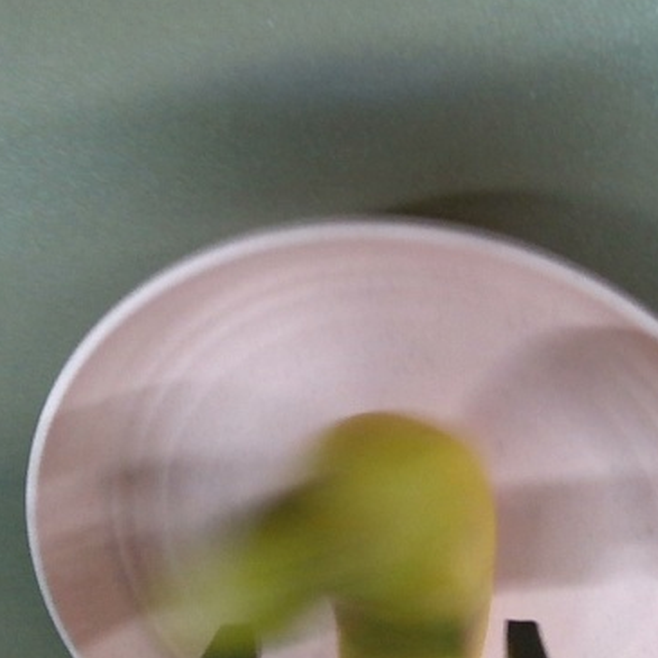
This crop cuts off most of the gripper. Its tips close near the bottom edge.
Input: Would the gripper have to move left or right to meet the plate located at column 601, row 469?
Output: right
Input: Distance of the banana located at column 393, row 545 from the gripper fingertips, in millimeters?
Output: 38 mm
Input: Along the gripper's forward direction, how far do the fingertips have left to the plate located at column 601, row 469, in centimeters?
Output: 1.0 cm
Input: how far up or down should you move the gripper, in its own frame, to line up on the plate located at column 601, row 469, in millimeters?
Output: up: 42 mm
